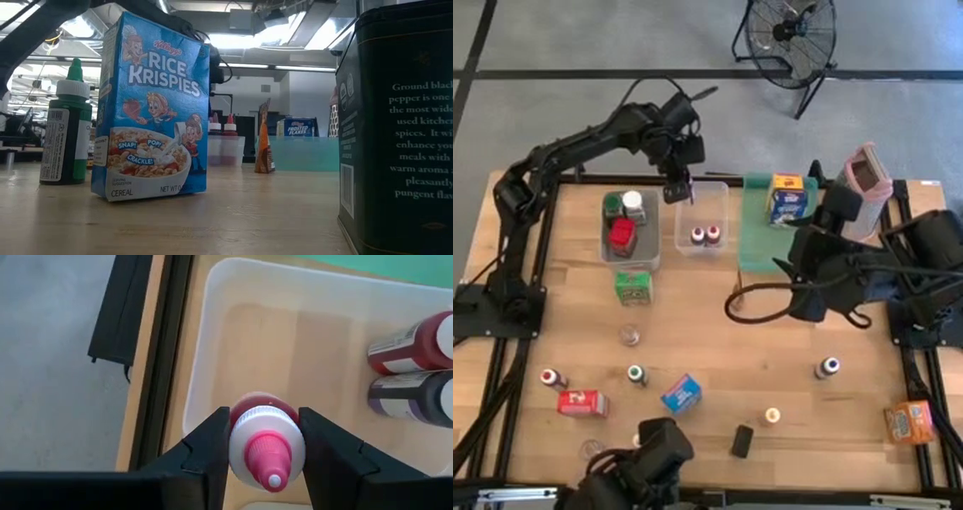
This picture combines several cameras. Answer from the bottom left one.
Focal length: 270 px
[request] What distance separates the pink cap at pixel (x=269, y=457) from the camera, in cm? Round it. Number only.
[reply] 8
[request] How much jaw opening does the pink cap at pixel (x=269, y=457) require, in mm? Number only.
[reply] 14
